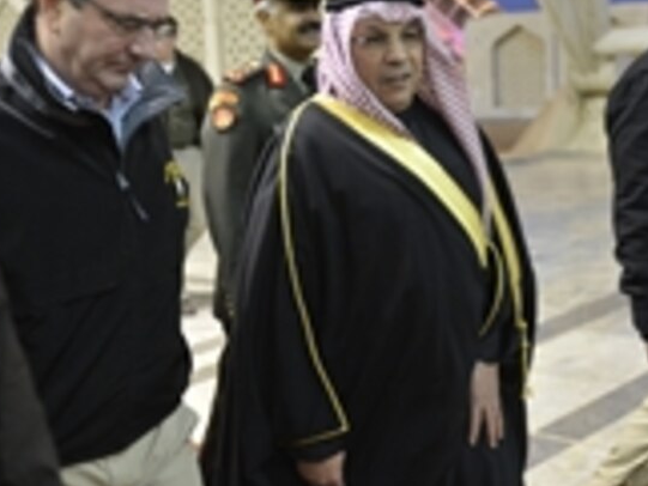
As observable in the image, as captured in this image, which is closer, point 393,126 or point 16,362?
point 16,362

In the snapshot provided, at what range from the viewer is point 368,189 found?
239 centimetres

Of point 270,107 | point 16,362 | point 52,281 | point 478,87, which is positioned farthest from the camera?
point 478,87

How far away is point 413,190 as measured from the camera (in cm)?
240

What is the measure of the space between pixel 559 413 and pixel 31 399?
3639 mm

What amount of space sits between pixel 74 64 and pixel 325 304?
2.40 feet

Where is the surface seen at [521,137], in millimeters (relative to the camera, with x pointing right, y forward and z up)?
(2530, 15876, 1359)

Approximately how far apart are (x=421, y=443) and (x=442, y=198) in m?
0.49

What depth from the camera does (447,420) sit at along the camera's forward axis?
2.44 meters

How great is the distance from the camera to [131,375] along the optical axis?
2.07 m

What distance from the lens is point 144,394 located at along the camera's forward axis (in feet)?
6.87

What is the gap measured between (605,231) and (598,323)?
2.84 meters

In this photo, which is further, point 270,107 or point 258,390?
point 270,107

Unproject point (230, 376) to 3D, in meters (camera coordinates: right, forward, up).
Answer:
(-0.20, 2.59, -0.28)

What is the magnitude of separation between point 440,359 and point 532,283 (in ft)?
1.10

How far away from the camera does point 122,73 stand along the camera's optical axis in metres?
2.03

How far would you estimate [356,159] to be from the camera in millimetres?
2417

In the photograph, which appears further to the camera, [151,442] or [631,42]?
[631,42]

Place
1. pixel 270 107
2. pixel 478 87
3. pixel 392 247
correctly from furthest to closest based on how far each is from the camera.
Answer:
1. pixel 478 87
2. pixel 270 107
3. pixel 392 247

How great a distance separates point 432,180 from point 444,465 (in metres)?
0.57

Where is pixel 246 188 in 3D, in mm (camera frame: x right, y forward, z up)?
(-217, 3400, 151)

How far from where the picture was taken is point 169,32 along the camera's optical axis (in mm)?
2413

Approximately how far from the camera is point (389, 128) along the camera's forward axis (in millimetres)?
2456
